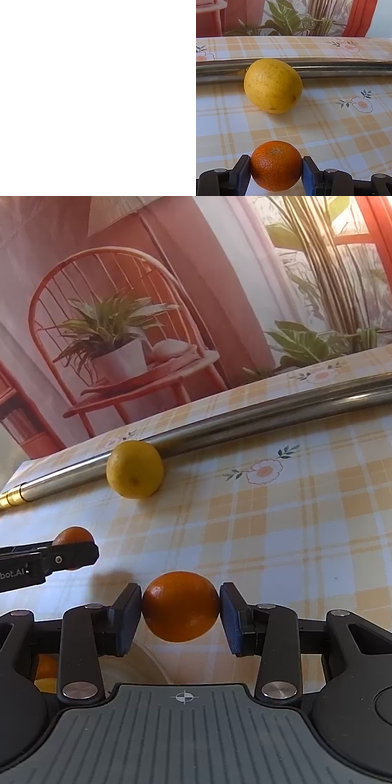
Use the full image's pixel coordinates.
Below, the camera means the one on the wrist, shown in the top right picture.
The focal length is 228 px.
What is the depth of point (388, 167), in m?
0.211
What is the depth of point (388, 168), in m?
0.210
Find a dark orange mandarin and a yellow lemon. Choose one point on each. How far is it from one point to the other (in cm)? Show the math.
Dark orange mandarin: pixel (276, 163), depth ≈ 12.9 cm
Yellow lemon: pixel (273, 85), depth ≈ 21.3 cm
Gap across the image ≈ 5.2 cm
Depth gap = 21.3 - 12.9 = 8.4 cm
Distance = √(gap across the image² + depth gap²) = √(5.2² + 8.4²) = 9.9 cm
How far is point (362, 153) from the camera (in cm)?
22.1
